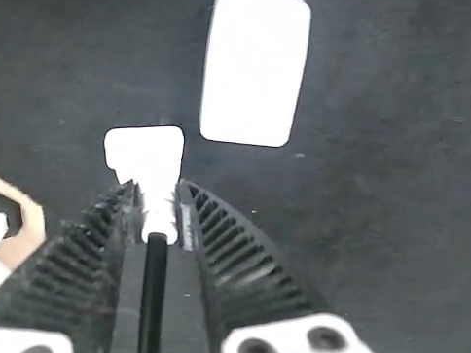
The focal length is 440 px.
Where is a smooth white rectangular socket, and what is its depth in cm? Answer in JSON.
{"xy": [255, 71], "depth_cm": 14.0}
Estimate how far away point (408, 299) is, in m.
0.211
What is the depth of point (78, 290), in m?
0.087
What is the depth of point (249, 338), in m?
0.073
